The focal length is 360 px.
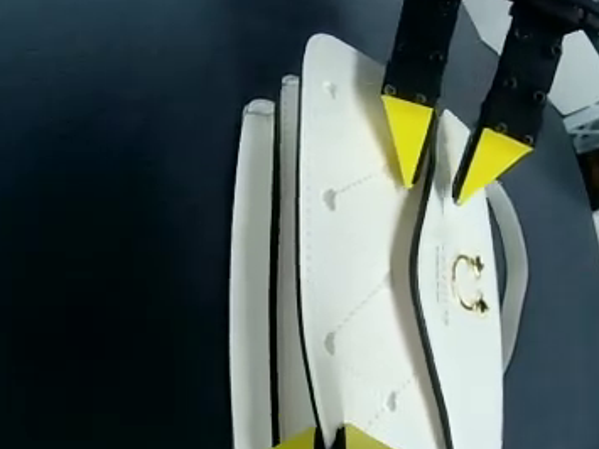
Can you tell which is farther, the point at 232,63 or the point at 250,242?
the point at 232,63

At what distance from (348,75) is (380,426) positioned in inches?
5.42

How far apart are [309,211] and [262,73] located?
0.393 feet

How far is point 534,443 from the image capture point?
229 mm

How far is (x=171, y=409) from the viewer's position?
0.393 ft

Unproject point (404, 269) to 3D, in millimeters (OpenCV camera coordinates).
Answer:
(41, 17, 135)

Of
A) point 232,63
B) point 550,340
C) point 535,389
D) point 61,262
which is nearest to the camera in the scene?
point 61,262

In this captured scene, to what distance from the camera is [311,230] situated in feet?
0.38

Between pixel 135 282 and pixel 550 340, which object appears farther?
pixel 550 340

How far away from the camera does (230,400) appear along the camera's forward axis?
132mm

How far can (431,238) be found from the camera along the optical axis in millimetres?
144

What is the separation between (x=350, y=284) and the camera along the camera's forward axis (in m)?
0.12

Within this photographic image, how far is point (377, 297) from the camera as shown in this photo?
122mm

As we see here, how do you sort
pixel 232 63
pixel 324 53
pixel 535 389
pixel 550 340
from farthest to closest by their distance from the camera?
pixel 550 340 > pixel 535 389 > pixel 232 63 > pixel 324 53

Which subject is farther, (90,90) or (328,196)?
(90,90)

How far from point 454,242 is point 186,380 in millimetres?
132

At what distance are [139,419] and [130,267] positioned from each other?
60 millimetres

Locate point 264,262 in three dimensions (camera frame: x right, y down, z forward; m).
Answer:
(-0.015, 0.016, 0.153)

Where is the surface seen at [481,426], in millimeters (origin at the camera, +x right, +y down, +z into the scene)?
(88, 94, 135)

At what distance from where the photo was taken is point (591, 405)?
0.33 m

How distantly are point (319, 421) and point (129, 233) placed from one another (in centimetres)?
10.3

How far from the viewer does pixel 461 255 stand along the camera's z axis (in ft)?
0.51

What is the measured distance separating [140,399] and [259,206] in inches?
3.80
